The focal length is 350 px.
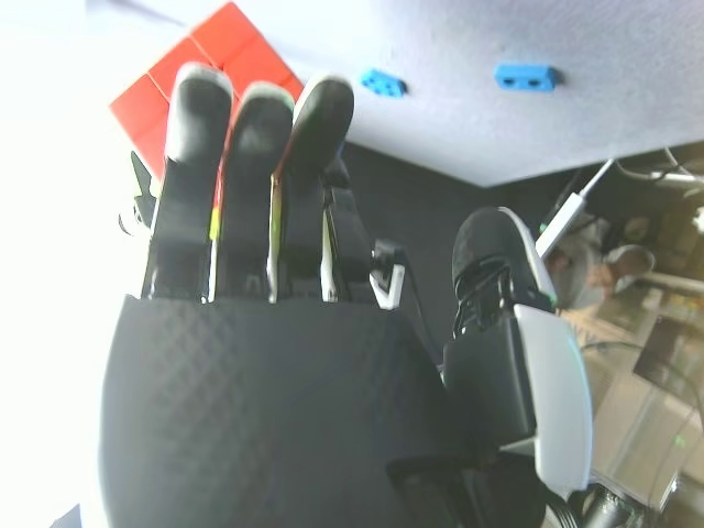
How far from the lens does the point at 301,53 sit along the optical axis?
0.436 meters
